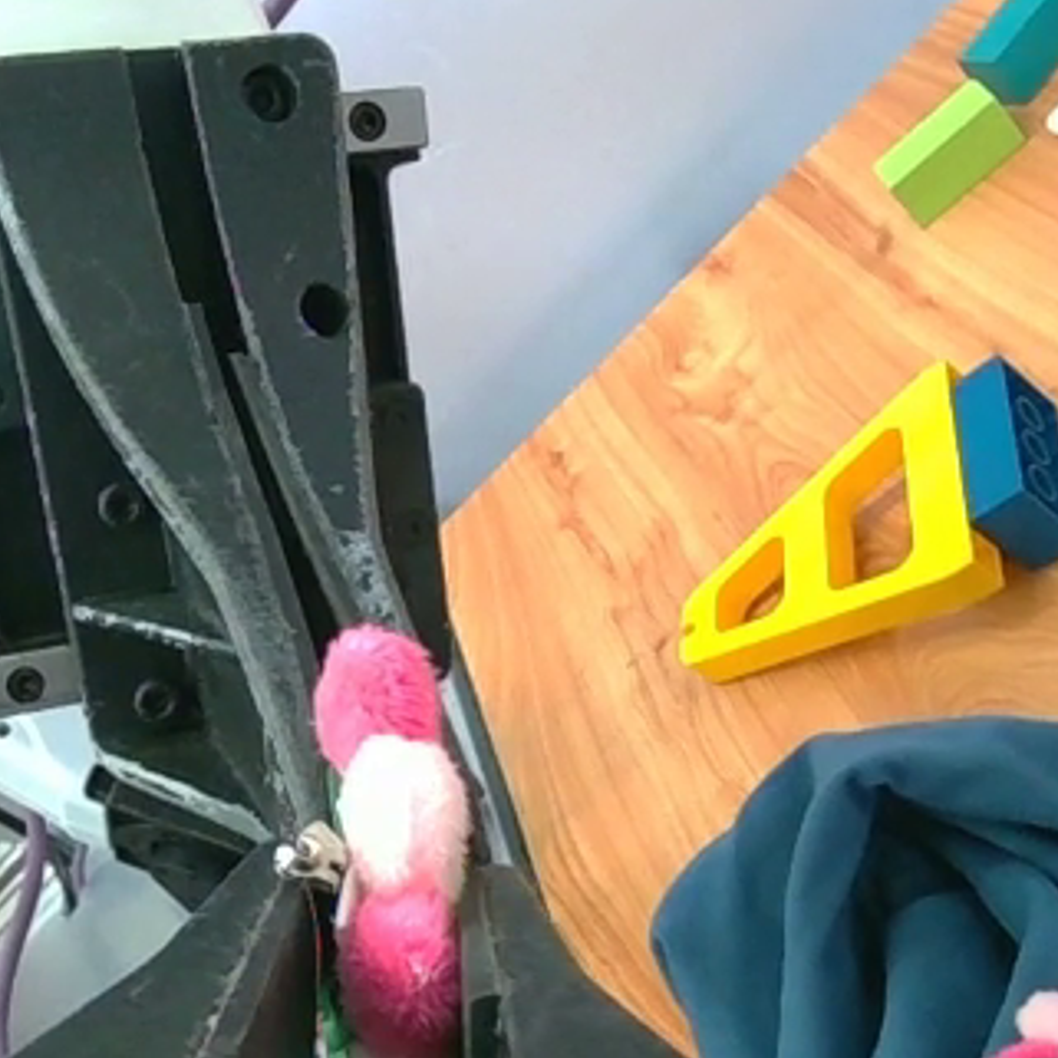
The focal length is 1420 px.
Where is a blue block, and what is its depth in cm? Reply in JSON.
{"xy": [1010, 420], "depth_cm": 43.4}
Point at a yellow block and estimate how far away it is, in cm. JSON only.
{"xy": [795, 558], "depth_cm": 48.9}
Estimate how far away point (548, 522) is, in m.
0.679
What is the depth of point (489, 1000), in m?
0.099
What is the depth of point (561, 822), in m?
0.549
